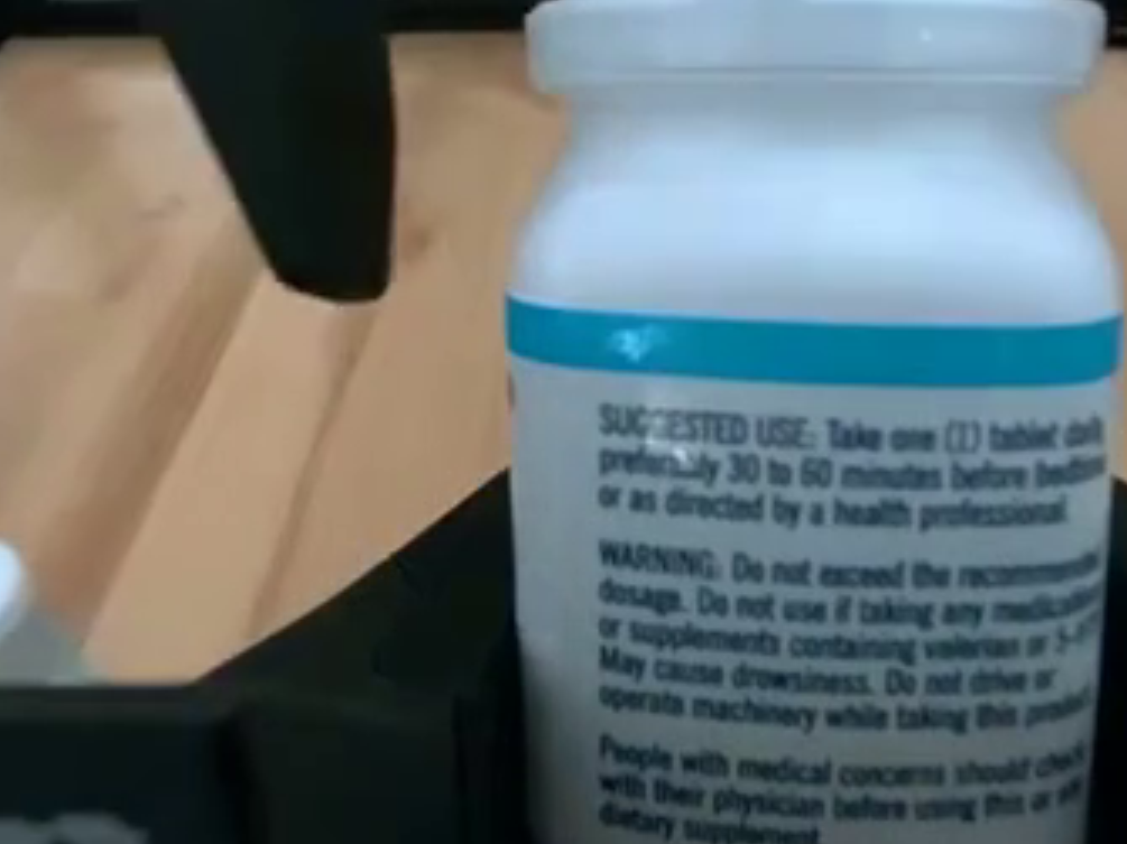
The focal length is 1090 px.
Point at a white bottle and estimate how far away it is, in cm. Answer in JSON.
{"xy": [819, 297], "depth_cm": 5.8}
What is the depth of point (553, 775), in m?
0.07
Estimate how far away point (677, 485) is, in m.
0.06
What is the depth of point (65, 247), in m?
0.40
